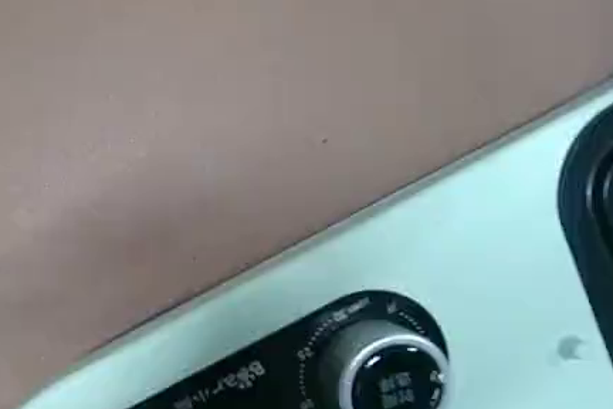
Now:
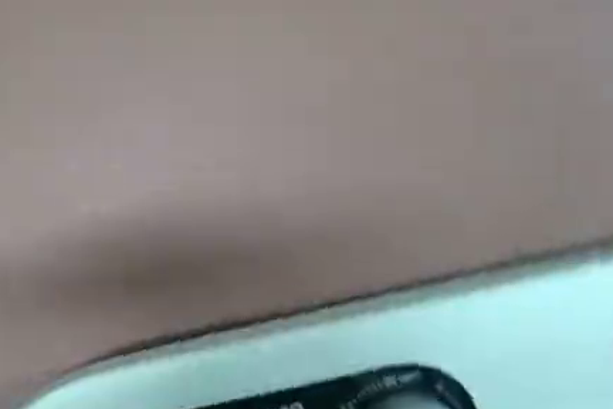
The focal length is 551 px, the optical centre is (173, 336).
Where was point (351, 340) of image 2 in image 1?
[291, 286]
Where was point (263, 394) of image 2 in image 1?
[219, 361]
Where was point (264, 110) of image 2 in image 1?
[161, 87]
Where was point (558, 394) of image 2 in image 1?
[512, 285]
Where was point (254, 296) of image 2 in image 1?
[202, 269]
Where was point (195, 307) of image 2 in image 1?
[147, 295]
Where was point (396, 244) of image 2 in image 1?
[326, 183]
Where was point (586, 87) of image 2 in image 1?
out of view
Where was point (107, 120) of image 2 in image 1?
[13, 138]
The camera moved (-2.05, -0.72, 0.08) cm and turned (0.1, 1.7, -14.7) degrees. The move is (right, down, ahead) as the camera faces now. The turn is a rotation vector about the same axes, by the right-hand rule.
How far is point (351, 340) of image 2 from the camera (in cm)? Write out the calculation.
In image 1: (291, 286)
Lens distortion: small
Corrected for the turn = (291, 286) rotated by (-0.1, -1.7, 14.7) degrees = (283, 317)
Disparity in x = 283 - 351 = -68 px
Pixels from centre = 283 - 173 = 110 px
Depth = (focal length × move right - pixels from centre × move ahead) / disparity = (551 × (-2.05) - 110 × 0.08) / (-68) = (-1129.55 - 8.8) / (-68) = -1138.35 / (-68) = 16.7 cm
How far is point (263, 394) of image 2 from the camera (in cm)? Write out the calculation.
In image 1: (219, 361)
Lens distortion: small
Corrected for the turn = (219, 361) rotated by (-0.1, -1.7, 14.7) degrees = (195, 371)
Disparity in x = 195 - 263 = -68 px
Pixels from centre = 195 - 173 = 22 px
Depth = (focal length × move right - pixels from centre × move ahead) / disparity = (551 × (-2.05) - 22 × 0.08) / (-68) = (-1129.55 - 1.76) / (-68) = -1131.31 / (-68) = 16.6 cm
